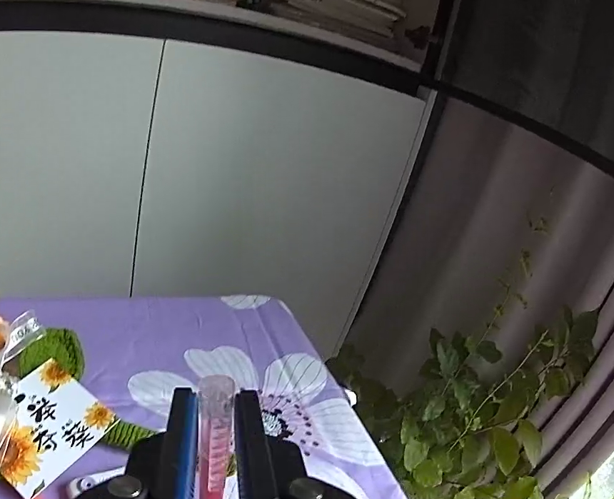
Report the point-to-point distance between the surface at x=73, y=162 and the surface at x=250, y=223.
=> about 33.1 cm
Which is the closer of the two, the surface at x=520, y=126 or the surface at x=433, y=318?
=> the surface at x=520, y=126
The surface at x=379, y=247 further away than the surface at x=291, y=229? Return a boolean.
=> true
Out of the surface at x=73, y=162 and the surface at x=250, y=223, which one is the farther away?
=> the surface at x=250, y=223
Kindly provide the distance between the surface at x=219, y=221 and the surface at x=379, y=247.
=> about 38.9 cm
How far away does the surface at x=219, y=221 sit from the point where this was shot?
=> about 75.6 cm
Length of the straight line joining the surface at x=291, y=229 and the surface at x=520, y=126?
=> about 46.9 cm
